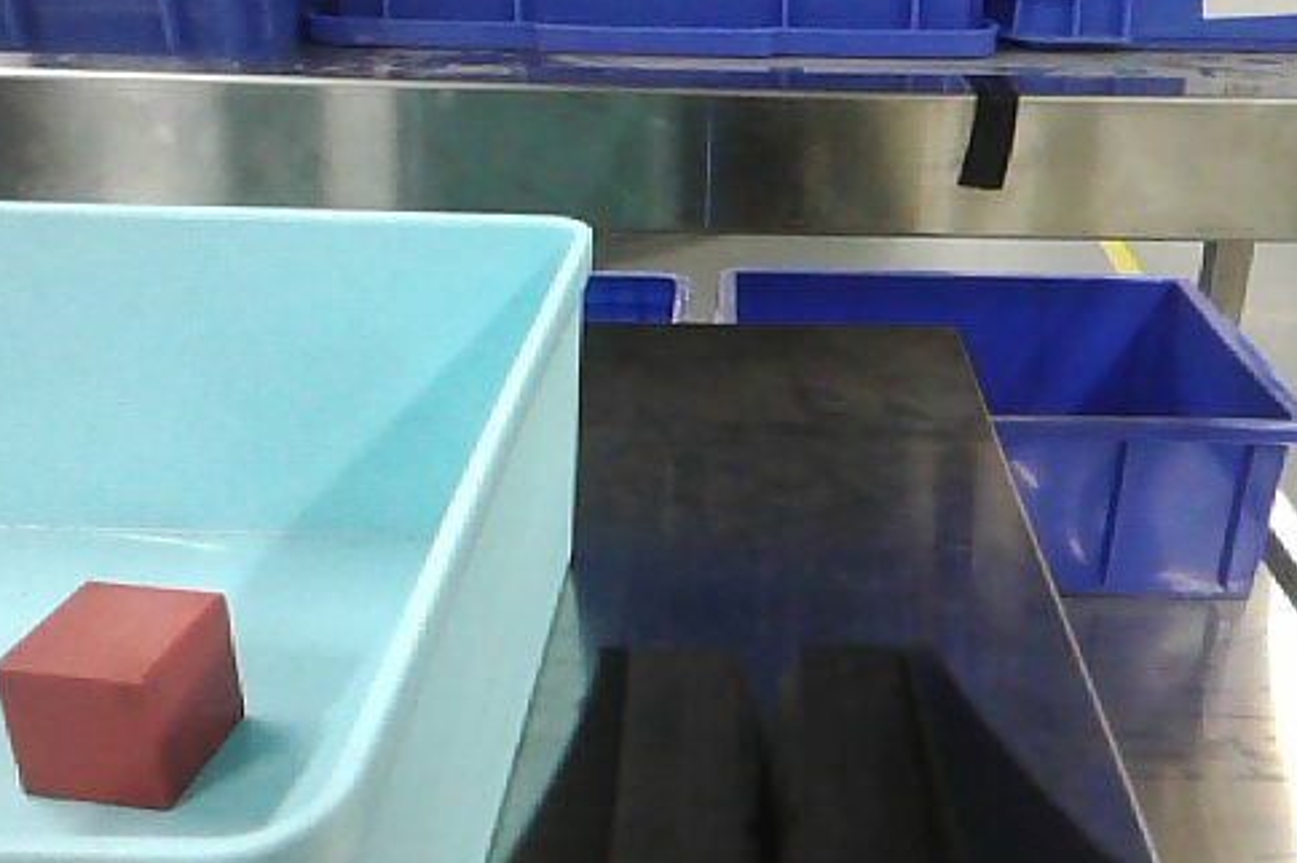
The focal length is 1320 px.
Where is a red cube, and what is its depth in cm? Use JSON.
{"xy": [119, 695], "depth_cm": 27.7}
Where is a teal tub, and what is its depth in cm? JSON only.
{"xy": [483, 558], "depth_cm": 23.1}
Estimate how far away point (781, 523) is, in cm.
41.1
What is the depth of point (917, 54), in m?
0.67
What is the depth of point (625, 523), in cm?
40.7
